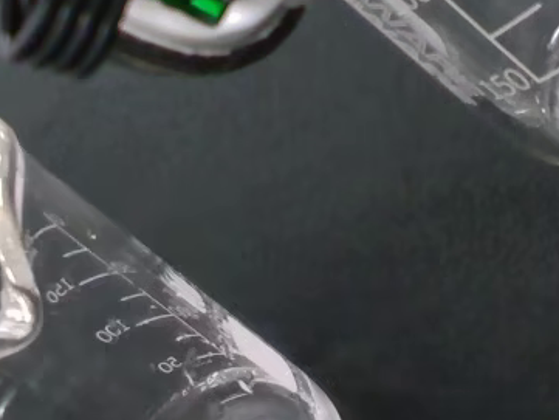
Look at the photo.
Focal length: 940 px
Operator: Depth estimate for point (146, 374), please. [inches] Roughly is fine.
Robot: approx. 9 inches
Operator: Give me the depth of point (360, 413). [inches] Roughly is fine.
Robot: approx. 8 inches
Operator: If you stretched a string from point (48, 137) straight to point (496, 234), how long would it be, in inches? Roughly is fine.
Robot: approx. 9 inches
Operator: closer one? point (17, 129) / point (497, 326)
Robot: point (497, 326)
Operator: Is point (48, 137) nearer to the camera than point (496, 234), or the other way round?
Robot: point (496, 234)
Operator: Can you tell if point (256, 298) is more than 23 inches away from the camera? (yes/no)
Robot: no
